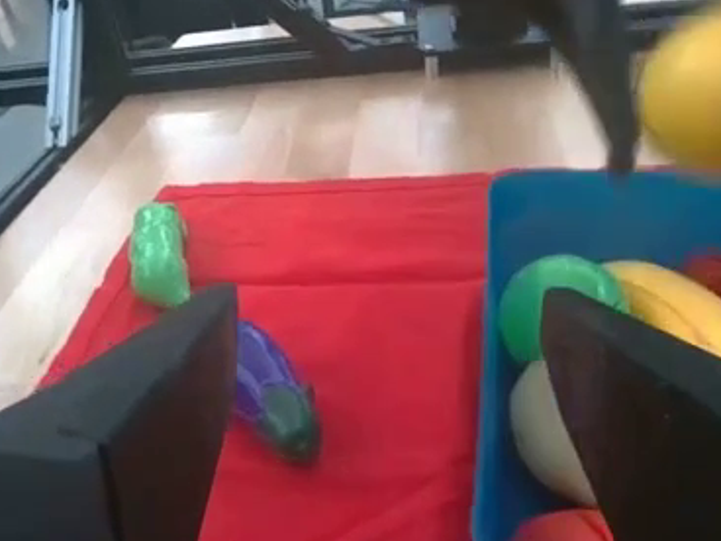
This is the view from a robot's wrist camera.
If someone viewed this photo upside down, would the purple eggplant look lower than the banana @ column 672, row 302 to them? no
From the camera's view, does putting your hand on the left side of the green ball and pushing move the green ball toward the banana? yes
If the purple eggplant and the green ball were swept rightward together in the camera's view, which of the purple eggplant or the green ball would be at the back, liable to be bumped from behind? the purple eggplant
Suppose the picture is mirrored top-to-bottom. Is the purple eggplant then to the left or right of the banana? left
